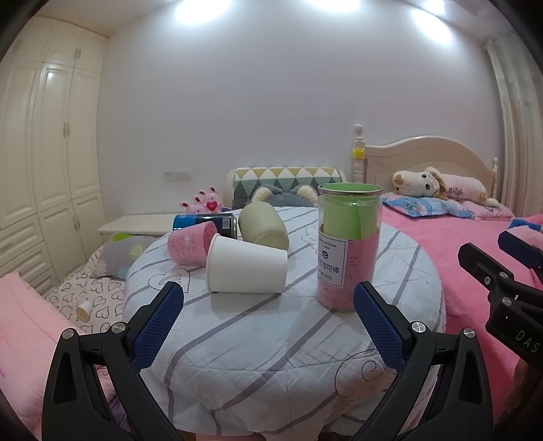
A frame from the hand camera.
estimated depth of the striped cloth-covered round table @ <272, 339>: 17.4 cm
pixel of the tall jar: <348, 244>
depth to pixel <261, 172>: 127.3 cm
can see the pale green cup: yes
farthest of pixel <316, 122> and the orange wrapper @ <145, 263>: not in the image
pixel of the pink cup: <190, 243>
